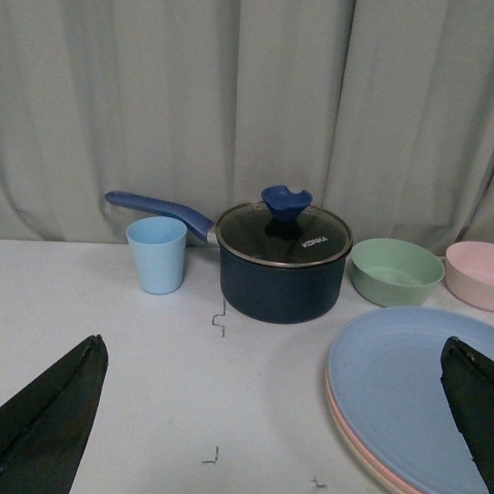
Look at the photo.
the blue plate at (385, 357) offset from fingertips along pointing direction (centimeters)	24.7
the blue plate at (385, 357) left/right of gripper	right
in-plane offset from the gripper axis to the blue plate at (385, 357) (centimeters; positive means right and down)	(16.0, 24.8)
